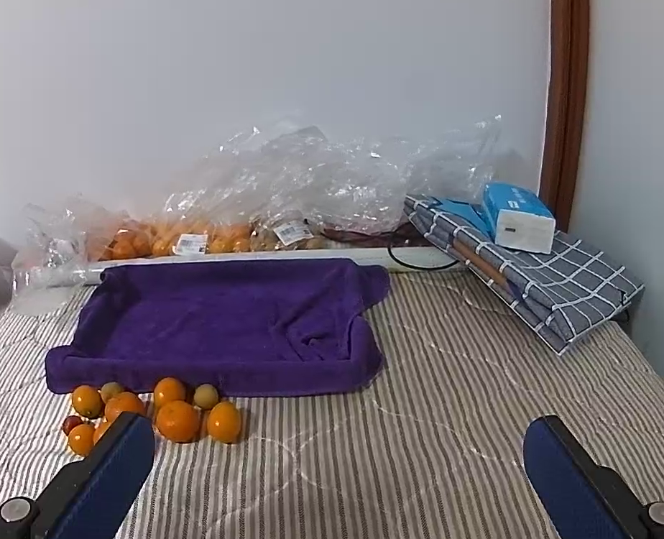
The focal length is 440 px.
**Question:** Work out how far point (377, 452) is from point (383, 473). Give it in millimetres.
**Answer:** about 23 mm

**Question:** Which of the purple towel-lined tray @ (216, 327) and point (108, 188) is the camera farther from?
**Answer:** point (108, 188)

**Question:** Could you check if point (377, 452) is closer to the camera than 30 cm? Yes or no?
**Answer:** no

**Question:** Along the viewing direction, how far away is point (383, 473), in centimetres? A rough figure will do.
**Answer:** about 34 cm

